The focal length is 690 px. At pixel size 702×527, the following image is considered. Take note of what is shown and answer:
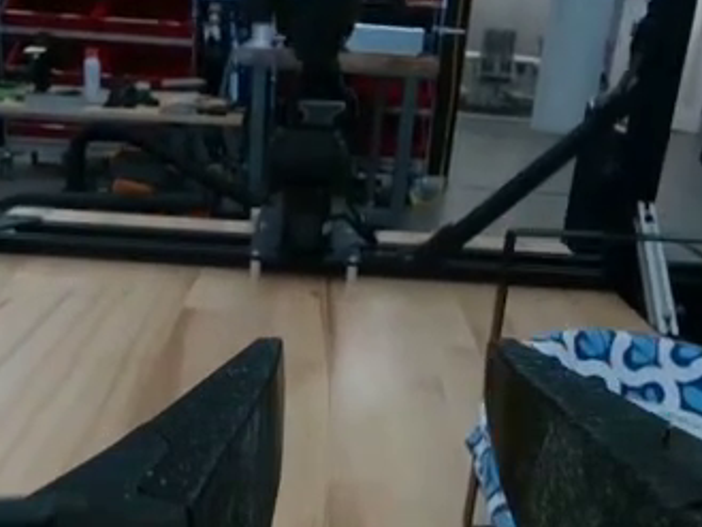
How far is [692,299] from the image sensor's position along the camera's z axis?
2.646 feet

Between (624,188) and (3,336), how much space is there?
2.140 ft

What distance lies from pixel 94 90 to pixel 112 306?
283.7cm

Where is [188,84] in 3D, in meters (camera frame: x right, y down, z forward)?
(-0.877, -0.964, 3.685)

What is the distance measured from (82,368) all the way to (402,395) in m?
0.253

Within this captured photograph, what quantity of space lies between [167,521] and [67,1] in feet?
15.838

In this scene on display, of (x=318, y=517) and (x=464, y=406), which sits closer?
(x=318, y=517)

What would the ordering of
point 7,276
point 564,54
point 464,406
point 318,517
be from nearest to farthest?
point 318,517 < point 464,406 < point 7,276 < point 564,54

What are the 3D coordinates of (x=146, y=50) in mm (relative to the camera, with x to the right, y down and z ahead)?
(-1305, -1355, 4332)

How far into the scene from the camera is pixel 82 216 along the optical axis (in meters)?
0.880

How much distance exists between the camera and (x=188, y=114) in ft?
9.676

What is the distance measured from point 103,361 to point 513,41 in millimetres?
4736

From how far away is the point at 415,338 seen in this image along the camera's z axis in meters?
0.645

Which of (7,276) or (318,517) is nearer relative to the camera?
(318,517)

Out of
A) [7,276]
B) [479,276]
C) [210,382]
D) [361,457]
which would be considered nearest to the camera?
[210,382]

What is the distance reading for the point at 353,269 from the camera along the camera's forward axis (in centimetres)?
77.4

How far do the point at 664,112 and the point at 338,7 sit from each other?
39.5 centimetres

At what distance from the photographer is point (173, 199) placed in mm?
2589

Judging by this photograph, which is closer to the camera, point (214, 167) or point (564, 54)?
point (214, 167)

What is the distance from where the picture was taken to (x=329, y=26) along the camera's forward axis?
23.29 inches

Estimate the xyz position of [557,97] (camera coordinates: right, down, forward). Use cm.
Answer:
(145.4, -117.3, 488.9)

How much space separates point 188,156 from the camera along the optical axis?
9.039ft

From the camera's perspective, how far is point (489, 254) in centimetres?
83.6
